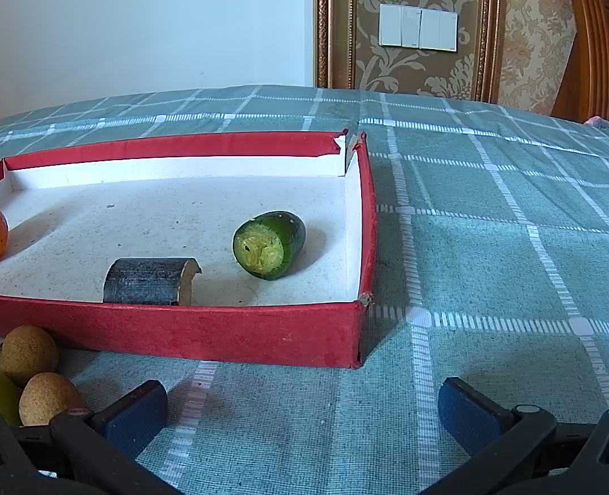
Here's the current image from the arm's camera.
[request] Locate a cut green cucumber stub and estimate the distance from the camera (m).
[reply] (270, 245), 0.20 metres
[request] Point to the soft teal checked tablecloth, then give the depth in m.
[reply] (506, 257), 0.23 metres
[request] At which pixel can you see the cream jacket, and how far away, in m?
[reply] No cream jacket in this image.
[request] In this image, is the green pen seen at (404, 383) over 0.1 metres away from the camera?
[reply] No green pen in this image.
